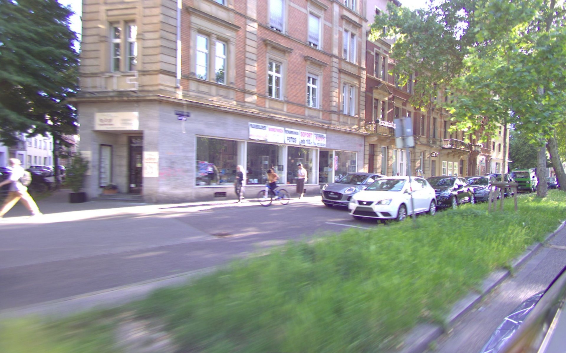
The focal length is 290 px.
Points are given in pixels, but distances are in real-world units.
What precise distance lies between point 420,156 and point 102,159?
2633 cm

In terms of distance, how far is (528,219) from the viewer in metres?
7.57

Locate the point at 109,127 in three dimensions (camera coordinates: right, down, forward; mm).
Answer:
(-7095, -1831, 12259)

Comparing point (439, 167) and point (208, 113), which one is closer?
point (208, 113)

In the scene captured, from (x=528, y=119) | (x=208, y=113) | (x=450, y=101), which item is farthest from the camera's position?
(x=208, y=113)

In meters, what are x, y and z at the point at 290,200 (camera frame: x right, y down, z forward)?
(0.57, 1.29, 14.27)

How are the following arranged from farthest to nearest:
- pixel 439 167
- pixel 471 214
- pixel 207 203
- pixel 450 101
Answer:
1. pixel 439 167
2. pixel 207 203
3. pixel 450 101
4. pixel 471 214

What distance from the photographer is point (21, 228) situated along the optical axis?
284 inches

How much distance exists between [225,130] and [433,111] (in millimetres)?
25294

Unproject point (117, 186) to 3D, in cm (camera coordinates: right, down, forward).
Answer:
(-730, 55, 1318)

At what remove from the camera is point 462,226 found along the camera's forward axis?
6.37 meters

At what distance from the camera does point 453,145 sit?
103 ft

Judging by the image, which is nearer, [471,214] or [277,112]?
[471,214]

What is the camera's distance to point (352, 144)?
2069 cm

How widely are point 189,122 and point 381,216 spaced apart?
872 centimetres

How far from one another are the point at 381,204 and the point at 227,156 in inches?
533

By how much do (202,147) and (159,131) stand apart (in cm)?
672

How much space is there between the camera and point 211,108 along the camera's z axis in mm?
13422

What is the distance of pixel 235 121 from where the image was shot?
1431 centimetres

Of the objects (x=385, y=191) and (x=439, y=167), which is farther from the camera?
(x=439, y=167)

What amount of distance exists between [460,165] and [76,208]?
38.9 m

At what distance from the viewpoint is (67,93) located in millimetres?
14483

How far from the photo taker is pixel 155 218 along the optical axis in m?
8.99
